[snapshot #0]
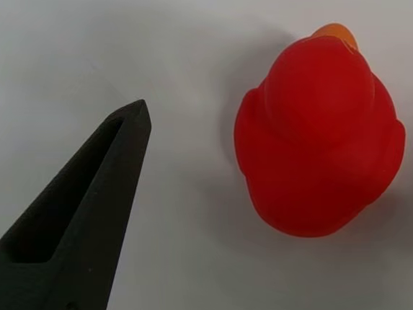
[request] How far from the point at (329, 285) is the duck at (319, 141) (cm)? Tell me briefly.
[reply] Straight line: 5.0 cm.
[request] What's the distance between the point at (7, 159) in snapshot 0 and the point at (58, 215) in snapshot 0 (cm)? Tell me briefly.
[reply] Looks like 9.5 cm.
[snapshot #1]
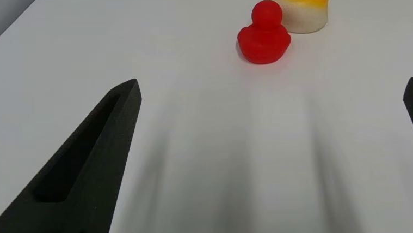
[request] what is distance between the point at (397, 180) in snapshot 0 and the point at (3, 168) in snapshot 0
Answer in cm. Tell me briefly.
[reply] The distance is about 13.4 cm.
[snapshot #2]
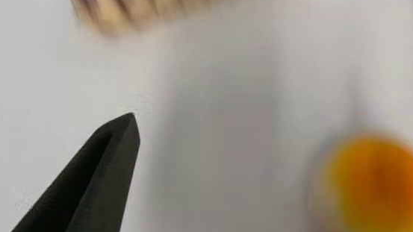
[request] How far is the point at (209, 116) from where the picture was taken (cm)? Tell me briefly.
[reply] About 29.0 cm from the camera.
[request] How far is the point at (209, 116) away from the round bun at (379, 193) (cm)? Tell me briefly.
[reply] They're about 11.8 cm apart.
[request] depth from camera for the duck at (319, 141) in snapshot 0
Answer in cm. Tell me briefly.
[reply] Estimated at 10.8 cm.
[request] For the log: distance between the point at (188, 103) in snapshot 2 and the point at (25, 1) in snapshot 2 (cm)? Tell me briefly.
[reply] Best guess: 15.7 cm.
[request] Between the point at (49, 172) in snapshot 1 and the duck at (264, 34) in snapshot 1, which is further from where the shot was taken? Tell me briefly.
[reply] The duck at (264, 34) in snapshot 1, by depth.
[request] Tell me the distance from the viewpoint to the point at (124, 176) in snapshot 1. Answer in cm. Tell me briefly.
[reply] Roughly 22.9 cm.
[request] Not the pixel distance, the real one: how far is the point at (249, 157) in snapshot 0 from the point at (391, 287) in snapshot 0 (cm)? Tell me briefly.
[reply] Somewhere around 5.6 cm.
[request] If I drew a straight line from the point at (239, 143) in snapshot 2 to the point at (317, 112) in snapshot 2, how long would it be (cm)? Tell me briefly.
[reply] approx 4.9 cm
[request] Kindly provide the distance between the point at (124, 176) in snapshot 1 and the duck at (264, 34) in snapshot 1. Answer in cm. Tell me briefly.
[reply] Best guess: 15.5 cm.
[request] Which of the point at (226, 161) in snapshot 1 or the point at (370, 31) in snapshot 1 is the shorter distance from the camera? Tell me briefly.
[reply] I'd say the point at (226, 161) in snapshot 1.
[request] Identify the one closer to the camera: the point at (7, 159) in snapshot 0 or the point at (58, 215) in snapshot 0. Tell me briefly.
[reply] The point at (58, 215) in snapshot 0.
